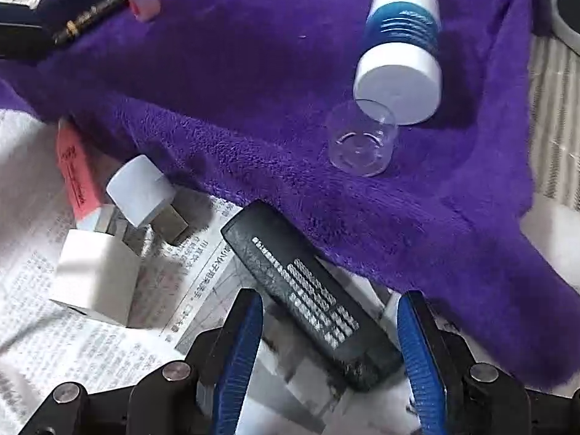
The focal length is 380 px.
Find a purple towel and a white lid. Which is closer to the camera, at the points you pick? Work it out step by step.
Purple towel: at (225, 88), depth ~ 17.8 cm
White lid: at (399, 77), depth ~ 14.1 cm
Comparison: 14.1 < 17.8
Closer: white lid
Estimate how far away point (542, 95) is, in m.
0.186
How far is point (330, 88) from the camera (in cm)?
17.7
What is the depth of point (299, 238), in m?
0.134
